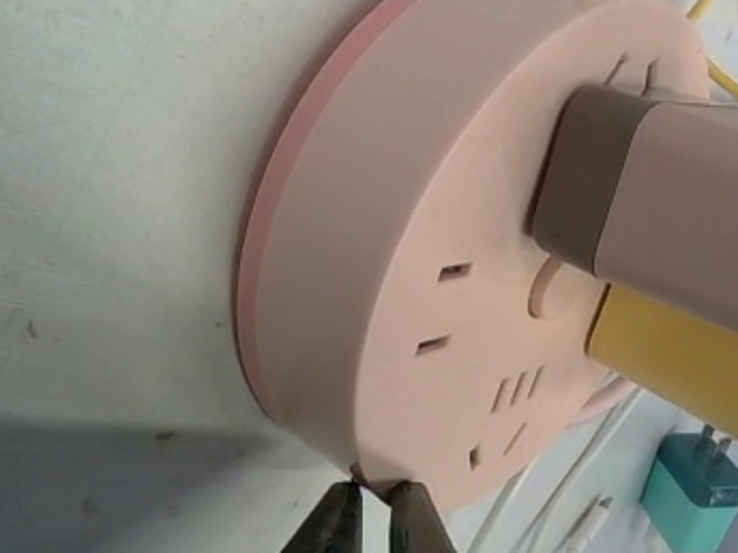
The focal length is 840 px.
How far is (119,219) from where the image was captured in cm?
11.3

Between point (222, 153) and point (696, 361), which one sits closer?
point (222, 153)

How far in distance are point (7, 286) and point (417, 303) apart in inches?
2.07

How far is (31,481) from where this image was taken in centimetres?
11.6

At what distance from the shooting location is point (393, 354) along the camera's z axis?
0.119m

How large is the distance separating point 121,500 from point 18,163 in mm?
56

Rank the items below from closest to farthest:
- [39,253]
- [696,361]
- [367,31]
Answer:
[39,253] < [367,31] < [696,361]

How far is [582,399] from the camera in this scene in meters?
0.184

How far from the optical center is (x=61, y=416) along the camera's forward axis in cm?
11.6

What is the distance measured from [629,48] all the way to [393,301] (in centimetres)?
5.7

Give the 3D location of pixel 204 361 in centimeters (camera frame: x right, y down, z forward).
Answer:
(-2.6, 1.4, 13.3)

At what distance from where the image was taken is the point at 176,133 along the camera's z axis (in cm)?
11.5

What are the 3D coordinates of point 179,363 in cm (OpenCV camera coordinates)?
(-2.9, 1.4, 13.0)

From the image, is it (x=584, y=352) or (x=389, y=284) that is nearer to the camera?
(x=389, y=284)

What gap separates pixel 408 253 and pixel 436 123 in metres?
0.017

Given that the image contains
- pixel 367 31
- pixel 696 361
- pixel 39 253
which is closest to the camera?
pixel 39 253

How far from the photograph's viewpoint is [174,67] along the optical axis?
0.111m

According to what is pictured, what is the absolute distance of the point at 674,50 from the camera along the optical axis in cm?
14.4

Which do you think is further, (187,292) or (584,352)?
(584,352)

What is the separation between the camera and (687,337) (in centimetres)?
15.3

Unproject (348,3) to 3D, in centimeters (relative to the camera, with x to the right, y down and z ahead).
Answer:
(-0.3, -4.1, 13.0)

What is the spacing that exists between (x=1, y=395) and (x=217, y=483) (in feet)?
0.158

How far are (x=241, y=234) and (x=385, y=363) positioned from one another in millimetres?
31
